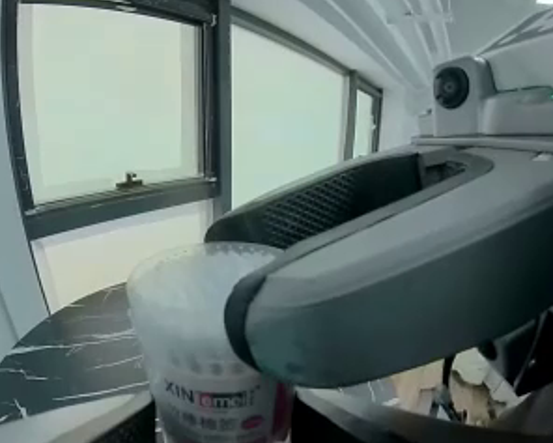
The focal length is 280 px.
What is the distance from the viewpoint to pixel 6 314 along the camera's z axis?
0.448 metres

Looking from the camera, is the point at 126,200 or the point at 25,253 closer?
the point at 25,253

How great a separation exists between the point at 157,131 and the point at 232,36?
0.680 m

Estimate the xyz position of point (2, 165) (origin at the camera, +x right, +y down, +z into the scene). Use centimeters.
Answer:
(-55.6, -13.8, 41.9)

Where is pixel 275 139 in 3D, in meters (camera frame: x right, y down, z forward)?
(0.001, -0.524, 1.795)

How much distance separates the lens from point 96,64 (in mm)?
832

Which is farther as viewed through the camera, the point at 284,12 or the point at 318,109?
the point at 318,109

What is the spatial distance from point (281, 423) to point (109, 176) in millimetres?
1130

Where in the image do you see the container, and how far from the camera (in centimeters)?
[221, 393], 6.4 centimeters

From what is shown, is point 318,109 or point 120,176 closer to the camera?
point 120,176

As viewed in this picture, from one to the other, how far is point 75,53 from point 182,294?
1128 millimetres

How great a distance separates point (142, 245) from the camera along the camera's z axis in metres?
1.123

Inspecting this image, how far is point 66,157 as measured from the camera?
2.677ft

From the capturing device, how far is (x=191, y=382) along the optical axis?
2.49 inches

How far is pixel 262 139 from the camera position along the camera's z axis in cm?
168.5

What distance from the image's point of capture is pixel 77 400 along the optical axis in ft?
1.111

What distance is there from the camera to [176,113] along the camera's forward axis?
118.1 centimetres

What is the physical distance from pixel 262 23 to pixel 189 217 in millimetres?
1167
